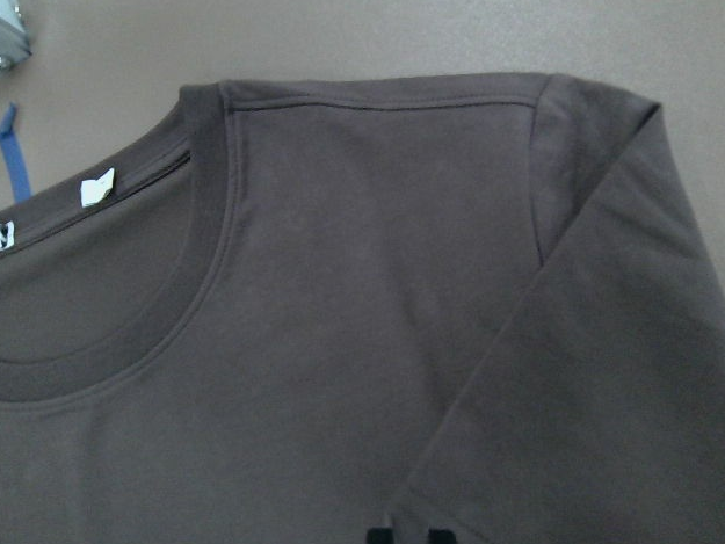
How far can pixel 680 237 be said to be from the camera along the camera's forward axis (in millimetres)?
180

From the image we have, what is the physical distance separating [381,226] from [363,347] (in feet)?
0.154

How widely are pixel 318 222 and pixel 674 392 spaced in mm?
140

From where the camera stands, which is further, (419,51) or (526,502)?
(419,51)

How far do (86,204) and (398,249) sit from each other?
149 millimetres

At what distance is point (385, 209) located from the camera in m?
0.209

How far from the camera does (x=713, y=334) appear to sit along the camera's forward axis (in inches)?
6.85

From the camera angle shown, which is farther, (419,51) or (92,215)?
(92,215)

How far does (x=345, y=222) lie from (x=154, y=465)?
0.126m

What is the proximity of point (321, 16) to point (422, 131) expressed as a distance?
0.073 metres

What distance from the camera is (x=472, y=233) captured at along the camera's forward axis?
0.648 ft

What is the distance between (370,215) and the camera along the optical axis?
21.1 centimetres

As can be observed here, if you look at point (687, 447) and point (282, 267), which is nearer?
point (687, 447)

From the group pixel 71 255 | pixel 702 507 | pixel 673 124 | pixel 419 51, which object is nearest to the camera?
pixel 702 507

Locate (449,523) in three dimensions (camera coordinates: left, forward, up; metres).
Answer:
(-0.030, 0.184, -0.087)

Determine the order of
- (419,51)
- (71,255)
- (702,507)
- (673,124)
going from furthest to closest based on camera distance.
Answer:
(71,255)
(419,51)
(673,124)
(702,507)

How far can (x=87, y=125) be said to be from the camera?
25.6 centimetres

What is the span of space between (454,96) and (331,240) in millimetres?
74

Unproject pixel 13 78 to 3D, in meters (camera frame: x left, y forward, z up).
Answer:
(0.178, 0.272, 0.099)

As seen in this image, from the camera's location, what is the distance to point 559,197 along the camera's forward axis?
19.1cm

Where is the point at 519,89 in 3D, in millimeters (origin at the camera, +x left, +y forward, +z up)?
(-59, 203, 69)

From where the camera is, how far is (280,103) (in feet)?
0.751

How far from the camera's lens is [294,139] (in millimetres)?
225
